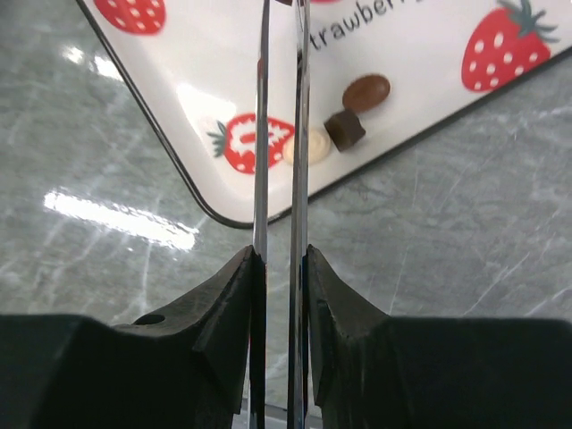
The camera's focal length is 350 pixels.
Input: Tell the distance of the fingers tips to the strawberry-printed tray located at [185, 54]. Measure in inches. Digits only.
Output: 7.6
